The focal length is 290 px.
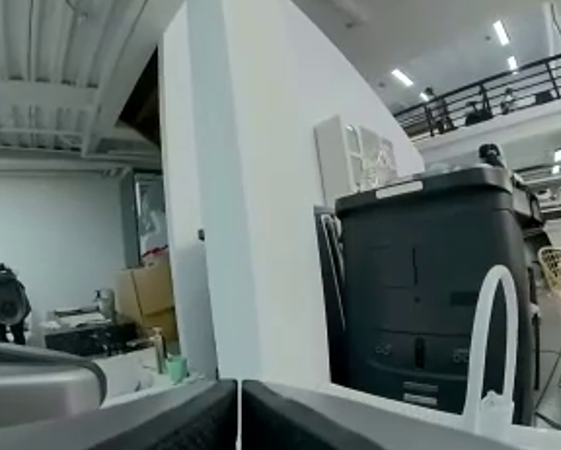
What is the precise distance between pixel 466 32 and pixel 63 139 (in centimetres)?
665.4

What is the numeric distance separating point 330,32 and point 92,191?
504.9 cm

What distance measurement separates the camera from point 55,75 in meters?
1.994

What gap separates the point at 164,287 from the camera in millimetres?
1577

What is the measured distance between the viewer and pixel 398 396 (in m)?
0.795

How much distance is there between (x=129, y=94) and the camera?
7.299 ft

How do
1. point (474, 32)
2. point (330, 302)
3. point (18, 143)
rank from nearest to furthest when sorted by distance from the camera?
point (330, 302)
point (18, 143)
point (474, 32)

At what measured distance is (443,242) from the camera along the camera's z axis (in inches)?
29.00

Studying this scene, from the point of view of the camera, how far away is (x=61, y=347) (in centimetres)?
119.7

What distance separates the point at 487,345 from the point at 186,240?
1374mm

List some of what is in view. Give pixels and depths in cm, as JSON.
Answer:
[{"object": "faucet", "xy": [499, 339], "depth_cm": 63.9}]

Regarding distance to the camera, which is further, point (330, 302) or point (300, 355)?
point (330, 302)

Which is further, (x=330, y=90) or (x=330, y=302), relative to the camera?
(x=330, y=90)

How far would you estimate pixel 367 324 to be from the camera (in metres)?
0.888

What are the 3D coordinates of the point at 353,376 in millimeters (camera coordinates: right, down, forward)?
(253, 501, 913)

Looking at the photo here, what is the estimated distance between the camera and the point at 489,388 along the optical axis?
25.09 inches

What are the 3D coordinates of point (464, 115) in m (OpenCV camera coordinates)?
(3.441, -2.002, 4.960)

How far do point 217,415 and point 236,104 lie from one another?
69.8 centimetres
